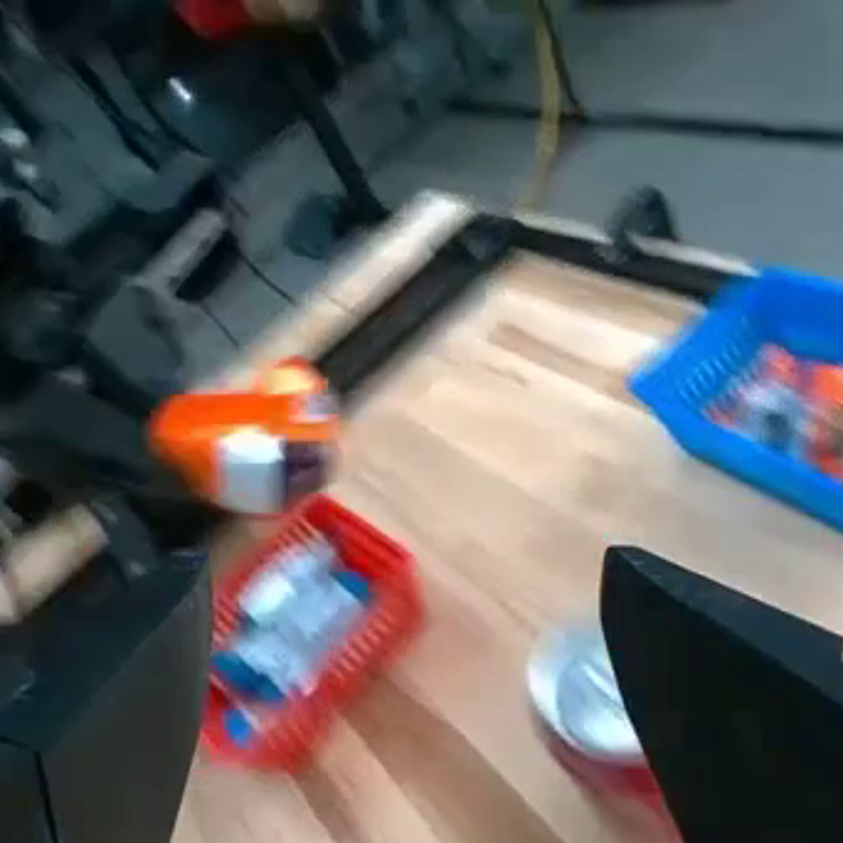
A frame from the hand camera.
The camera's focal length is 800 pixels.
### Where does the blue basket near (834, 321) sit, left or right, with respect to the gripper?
It's right for the blue basket near (834, 321).

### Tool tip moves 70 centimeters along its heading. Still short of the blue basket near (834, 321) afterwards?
no

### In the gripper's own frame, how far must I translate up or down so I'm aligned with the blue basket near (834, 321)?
Move the gripper 3.5 centimeters down.

